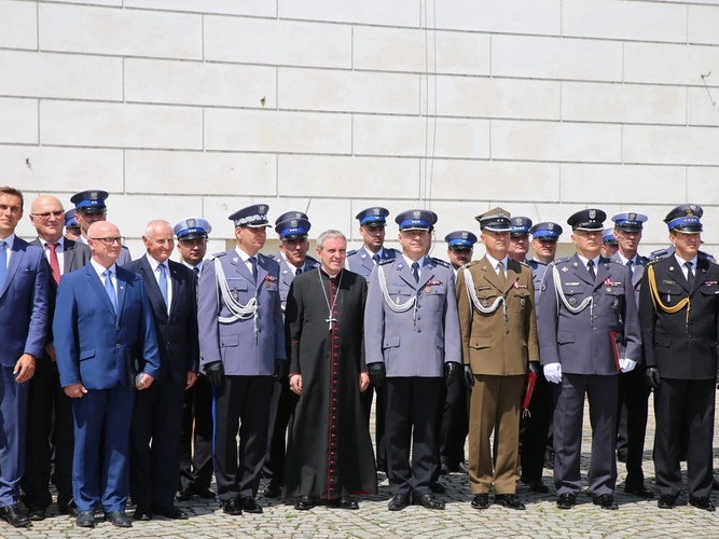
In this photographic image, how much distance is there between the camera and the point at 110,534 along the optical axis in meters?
6.35

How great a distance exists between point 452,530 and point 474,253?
6.39 metres

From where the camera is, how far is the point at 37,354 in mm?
6612

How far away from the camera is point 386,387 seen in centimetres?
746

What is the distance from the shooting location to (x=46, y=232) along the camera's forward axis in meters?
7.31

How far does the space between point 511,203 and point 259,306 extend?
6275 millimetres

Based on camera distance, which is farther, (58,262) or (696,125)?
(696,125)

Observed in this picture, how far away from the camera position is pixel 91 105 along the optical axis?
11.7 meters

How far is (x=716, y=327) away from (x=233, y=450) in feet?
11.6

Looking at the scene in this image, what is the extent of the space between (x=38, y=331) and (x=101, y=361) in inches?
18.2

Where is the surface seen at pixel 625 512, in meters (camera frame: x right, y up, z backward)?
(1.81, -1.65, -7.23)

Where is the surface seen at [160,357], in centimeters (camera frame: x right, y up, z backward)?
(-130, -57, -690)

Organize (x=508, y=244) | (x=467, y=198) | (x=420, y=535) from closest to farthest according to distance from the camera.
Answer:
(x=420, y=535)
(x=508, y=244)
(x=467, y=198)

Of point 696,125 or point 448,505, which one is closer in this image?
point 448,505

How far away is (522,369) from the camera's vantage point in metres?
7.41

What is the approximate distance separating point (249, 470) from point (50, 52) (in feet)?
20.7

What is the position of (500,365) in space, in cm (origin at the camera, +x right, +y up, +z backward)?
(98, -67, -734)

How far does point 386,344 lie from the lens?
736 cm

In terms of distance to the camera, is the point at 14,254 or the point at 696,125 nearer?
the point at 14,254

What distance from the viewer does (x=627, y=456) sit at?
312 inches

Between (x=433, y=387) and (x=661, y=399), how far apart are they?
1645mm

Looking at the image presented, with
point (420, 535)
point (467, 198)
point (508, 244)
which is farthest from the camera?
point (467, 198)

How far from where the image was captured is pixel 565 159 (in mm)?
13038
